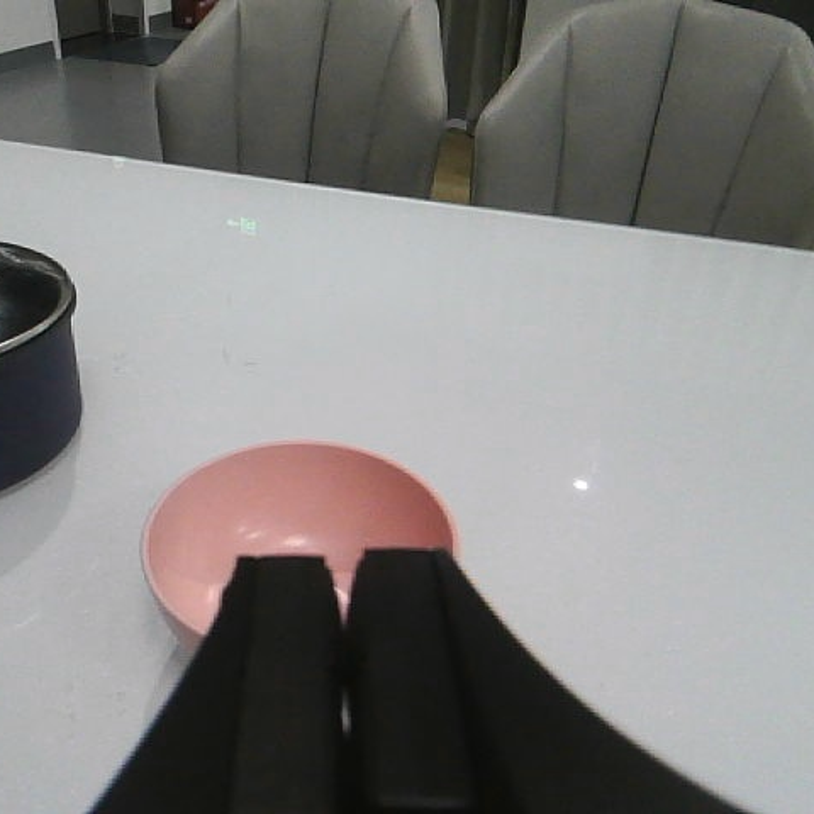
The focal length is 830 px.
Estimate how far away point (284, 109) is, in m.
1.41
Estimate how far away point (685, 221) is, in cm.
122.0
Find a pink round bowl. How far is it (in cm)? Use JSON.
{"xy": [316, 499], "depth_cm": 41.8}
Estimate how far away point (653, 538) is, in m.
0.45
